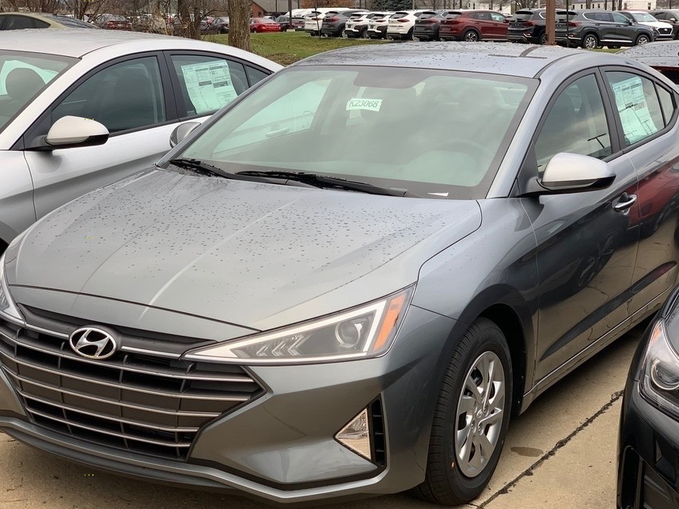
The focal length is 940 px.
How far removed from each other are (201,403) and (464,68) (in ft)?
7.22

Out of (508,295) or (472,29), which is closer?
(508,295)

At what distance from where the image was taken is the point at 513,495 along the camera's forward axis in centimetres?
349

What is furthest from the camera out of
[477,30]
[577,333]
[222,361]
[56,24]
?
[477,30]

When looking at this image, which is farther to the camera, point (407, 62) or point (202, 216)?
point (407, 62)

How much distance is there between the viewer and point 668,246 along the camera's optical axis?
15.9 feet

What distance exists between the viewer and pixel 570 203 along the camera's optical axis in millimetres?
3940

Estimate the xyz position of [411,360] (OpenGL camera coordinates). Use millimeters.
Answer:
(223, -329, -2923)

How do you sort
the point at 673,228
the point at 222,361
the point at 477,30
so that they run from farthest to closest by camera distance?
1. the point at 477,30
2. the point at 673,228
3. the point at 222,361

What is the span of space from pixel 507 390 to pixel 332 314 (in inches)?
38.5

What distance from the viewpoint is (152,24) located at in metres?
24.0

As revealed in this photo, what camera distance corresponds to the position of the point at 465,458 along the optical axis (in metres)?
3.32

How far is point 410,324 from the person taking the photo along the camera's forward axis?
2953mm

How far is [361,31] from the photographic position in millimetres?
44494

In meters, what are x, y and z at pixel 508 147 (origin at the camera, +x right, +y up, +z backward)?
(0.68, 0.43, -3.81)

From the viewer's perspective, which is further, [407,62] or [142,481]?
[407,62]

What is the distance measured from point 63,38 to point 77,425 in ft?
10.8

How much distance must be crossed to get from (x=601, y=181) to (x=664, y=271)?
1421 mm

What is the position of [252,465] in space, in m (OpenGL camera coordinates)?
(-0.26, -0.64, -2.85)

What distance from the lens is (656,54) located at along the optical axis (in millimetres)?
8276

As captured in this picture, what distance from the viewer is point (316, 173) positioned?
3890 millimetres

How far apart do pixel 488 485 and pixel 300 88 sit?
2111 mm

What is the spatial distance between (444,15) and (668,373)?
138 ft
